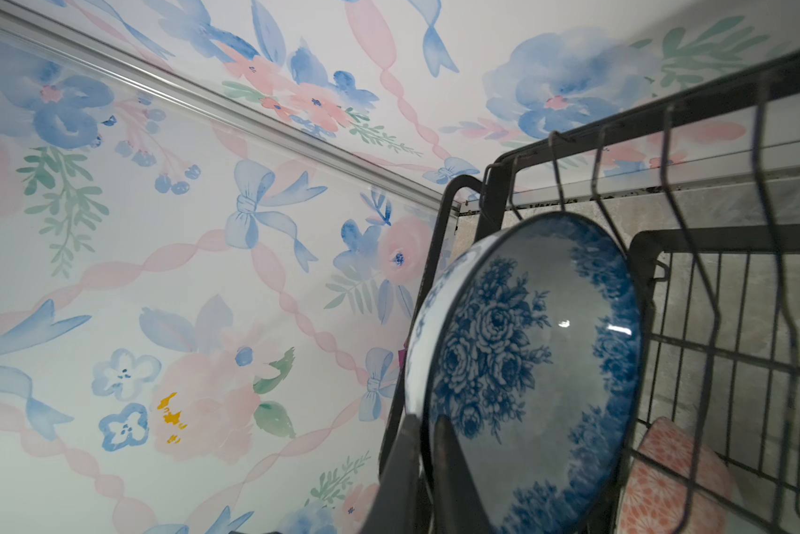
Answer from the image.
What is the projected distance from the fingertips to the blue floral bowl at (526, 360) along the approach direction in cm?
4.4
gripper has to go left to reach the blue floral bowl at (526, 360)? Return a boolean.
false
